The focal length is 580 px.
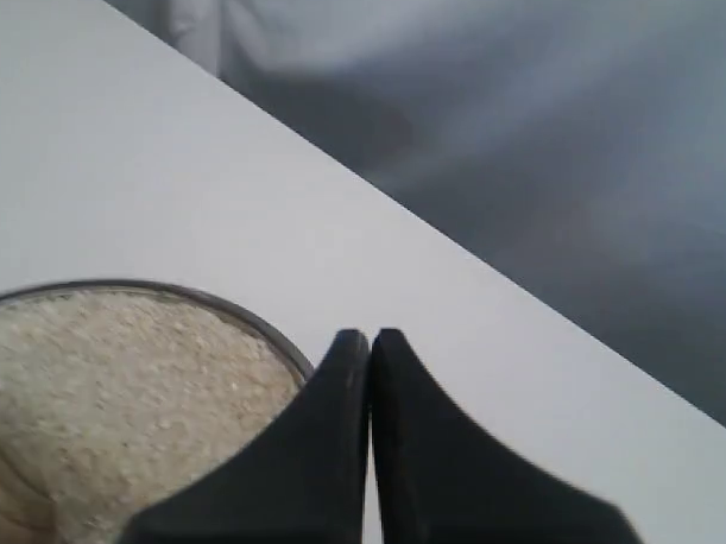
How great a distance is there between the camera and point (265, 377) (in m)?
0.299

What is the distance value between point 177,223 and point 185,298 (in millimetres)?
106

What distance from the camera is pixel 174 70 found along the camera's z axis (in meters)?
0.556

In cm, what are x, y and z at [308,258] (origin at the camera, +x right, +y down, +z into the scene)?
(-3.8, -1.0, 40.6)

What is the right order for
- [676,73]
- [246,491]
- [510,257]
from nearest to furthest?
[246,491]
[676,73]
[510,257]

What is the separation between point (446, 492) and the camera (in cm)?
6.5

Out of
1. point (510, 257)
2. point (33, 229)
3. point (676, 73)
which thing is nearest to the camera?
point (33, 229)

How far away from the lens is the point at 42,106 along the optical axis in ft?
1.558

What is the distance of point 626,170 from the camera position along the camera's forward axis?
1.778 feet

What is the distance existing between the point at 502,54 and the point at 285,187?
270 mm

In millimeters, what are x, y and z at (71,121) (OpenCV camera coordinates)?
(-233, -121, 468)

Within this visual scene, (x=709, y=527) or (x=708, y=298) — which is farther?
(x=708, y=298)

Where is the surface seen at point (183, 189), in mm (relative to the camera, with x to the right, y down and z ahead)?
(-133, -61, 434)

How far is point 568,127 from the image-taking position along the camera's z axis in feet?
1.833

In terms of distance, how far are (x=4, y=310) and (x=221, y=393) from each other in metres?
0.113

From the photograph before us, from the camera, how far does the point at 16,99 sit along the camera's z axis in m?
0.475

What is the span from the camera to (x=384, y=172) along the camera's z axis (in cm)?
72.3

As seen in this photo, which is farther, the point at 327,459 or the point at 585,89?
the point at 585,89

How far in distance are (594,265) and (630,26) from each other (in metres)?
0.232

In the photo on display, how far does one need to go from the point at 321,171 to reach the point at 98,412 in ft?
0.916

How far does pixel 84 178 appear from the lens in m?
0.423

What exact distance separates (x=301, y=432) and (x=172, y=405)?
0.707 feet

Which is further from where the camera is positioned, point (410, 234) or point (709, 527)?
point (410, 234)
